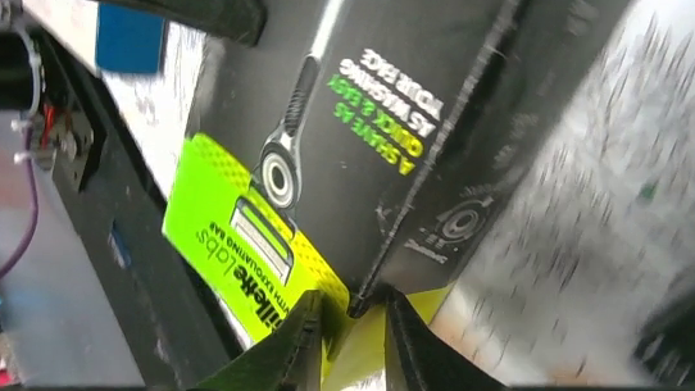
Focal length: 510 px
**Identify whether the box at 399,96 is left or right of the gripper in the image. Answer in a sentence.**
Aligning the TCP with the box at 399,96 requires a shift to the right.

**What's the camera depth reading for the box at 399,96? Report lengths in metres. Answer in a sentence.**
The distance from the camera to the box at 399,96 is 0.117 m.

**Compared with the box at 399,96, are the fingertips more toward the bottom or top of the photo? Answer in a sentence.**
The fingertips are closer to the bottom edge than the box at 399,96.

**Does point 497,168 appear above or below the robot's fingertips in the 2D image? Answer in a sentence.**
Point 497,168 appears above the robot's fingertips in the 2D image.

